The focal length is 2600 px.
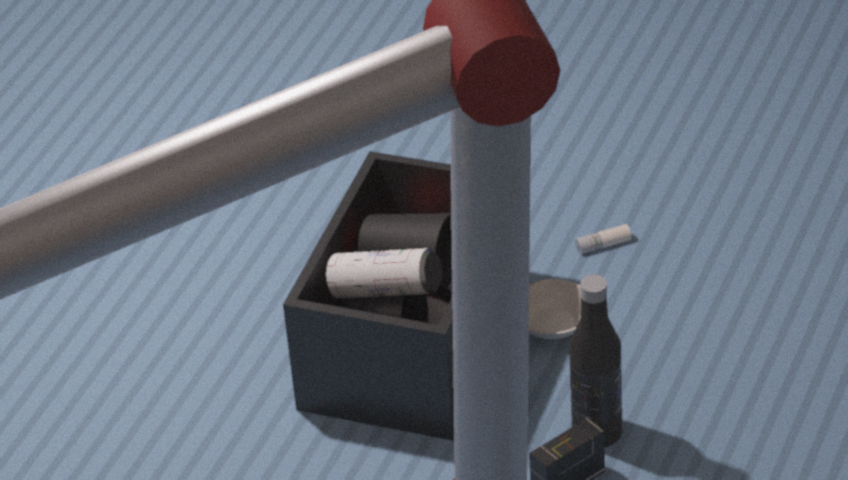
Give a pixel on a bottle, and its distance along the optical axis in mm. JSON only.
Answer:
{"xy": [596, 363], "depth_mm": 2967}

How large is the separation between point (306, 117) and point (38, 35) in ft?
5.241

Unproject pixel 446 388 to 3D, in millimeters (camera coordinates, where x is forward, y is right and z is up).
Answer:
(3025, 26, -173)

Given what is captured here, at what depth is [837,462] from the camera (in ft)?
9.883

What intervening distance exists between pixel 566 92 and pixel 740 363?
0.596 m

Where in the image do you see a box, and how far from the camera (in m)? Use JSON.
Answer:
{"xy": [570, 455], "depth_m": 2.961}

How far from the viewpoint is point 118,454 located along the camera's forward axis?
3094 mm

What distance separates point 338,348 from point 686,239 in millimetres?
542

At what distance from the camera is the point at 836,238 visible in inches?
130.71

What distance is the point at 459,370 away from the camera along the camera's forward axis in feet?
8.257

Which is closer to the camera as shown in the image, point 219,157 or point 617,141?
point 219,157

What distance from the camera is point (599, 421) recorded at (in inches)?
119.10

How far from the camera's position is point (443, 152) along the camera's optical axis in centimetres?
350.7

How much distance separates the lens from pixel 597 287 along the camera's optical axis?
2.923 metres

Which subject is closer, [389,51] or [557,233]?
[389,51]

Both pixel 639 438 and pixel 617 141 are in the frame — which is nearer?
pixel 639 438

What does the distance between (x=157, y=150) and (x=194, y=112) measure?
1349mm

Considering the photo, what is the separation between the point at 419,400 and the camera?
3053 mm

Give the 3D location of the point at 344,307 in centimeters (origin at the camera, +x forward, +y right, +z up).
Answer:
(311.6, -9.5, -8.1)
